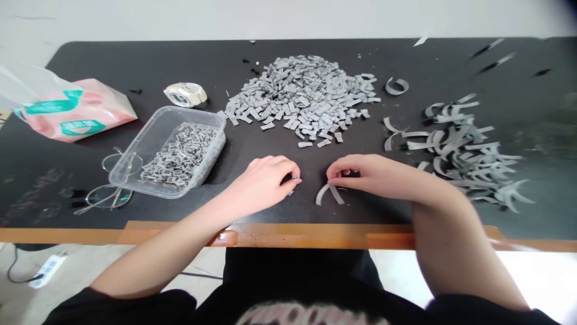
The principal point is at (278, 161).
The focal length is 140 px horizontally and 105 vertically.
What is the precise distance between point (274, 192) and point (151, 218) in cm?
23.3

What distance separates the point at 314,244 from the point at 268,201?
131 millimetres

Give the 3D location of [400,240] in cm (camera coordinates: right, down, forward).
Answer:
(19.0, 16.3, 22.0)

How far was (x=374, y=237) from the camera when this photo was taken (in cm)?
22.0

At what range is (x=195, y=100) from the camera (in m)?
0.27

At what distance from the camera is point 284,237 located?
22.1cm

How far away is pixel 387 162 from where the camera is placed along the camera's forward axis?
0.17 m

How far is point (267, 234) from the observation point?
22.3 centimetres

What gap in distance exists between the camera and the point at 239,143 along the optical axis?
0.884 feet

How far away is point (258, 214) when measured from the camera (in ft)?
0.76

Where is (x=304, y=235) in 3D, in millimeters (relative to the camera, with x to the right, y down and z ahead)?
(40, 152, 221)

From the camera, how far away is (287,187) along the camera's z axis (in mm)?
200

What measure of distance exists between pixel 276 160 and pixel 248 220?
0.457 ft

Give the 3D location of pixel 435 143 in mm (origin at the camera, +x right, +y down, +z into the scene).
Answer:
(292, -46, 263)

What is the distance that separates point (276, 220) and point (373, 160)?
0.616 ft

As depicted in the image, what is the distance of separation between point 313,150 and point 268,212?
0.538 ft

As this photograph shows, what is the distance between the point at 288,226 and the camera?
0.740 ft
